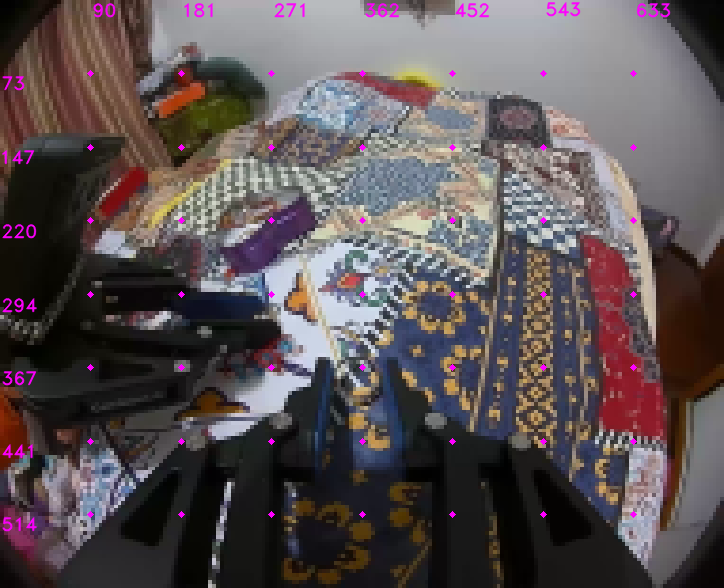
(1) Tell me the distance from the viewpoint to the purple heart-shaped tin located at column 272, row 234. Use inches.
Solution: 9.3 in
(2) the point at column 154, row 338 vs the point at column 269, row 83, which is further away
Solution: the point at column 269, row 83
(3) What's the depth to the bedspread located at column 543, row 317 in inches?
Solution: 6.4 in
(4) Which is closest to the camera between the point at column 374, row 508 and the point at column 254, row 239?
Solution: the point at column 374, row 508
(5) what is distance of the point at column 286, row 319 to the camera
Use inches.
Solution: 6.6 in
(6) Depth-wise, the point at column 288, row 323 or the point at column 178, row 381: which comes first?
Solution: the point at column 178, row 381
